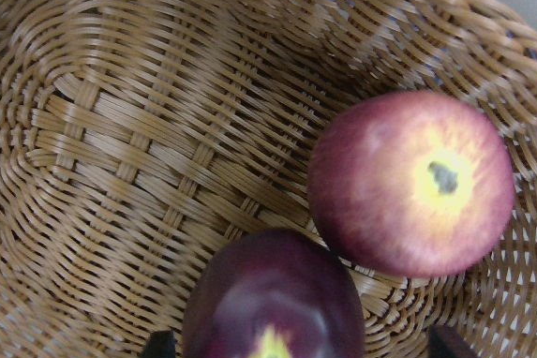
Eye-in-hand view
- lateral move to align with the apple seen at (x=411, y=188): 1.5 inches right.
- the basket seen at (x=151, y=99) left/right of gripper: Left.
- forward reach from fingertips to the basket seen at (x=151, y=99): 2.3 inches.
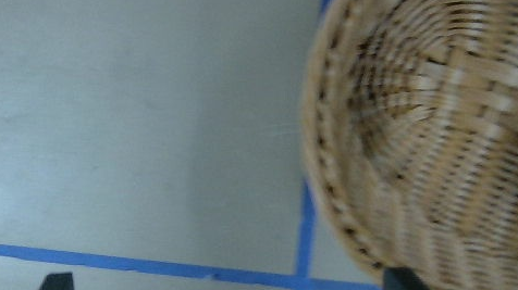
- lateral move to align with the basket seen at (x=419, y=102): 4.9 inches right.
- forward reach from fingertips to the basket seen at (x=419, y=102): 5.7 inches.
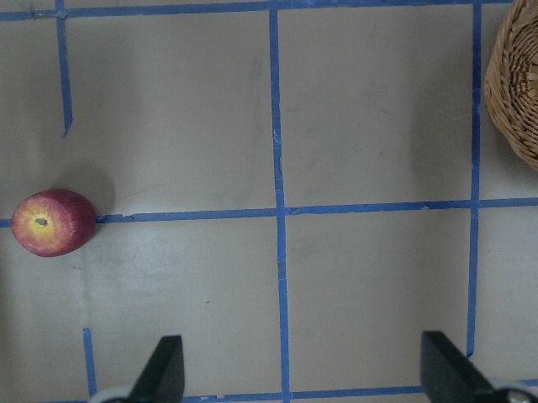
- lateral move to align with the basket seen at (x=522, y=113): 10.9 inches right.
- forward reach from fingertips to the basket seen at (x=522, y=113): 11.8 inches.
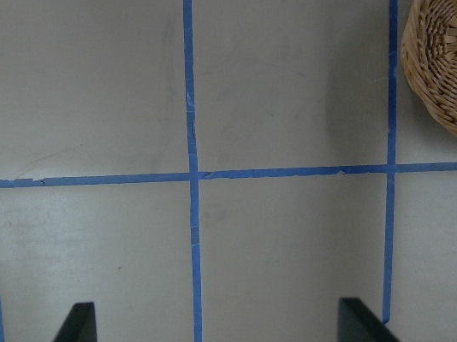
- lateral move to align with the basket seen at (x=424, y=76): 8.8 inches right.
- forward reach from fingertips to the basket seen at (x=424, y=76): 9.5 inches.
